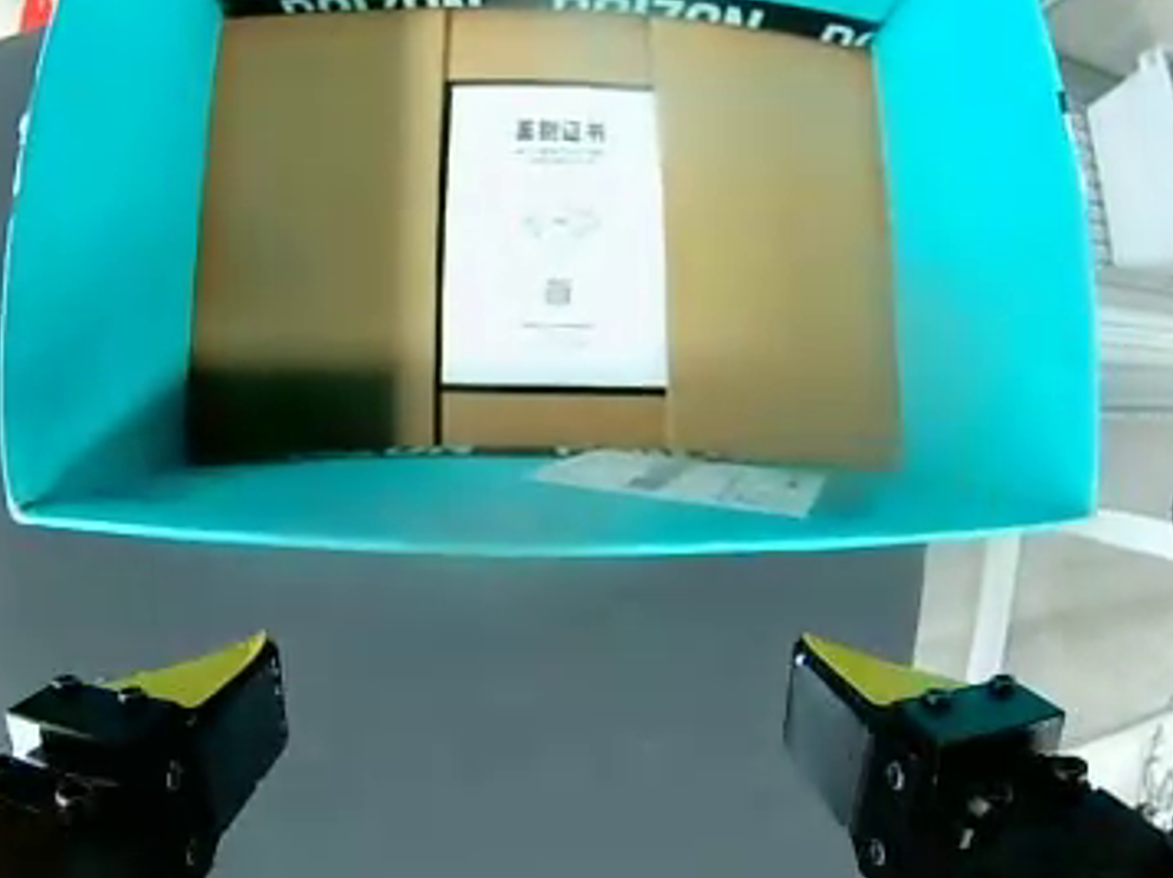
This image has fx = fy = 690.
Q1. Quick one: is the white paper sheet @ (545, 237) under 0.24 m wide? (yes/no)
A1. Yes.

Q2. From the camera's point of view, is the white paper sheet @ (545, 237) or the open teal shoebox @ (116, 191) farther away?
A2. That would be the white paper sheet.

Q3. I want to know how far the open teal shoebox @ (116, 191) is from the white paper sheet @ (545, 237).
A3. Close to 21.1 cm.

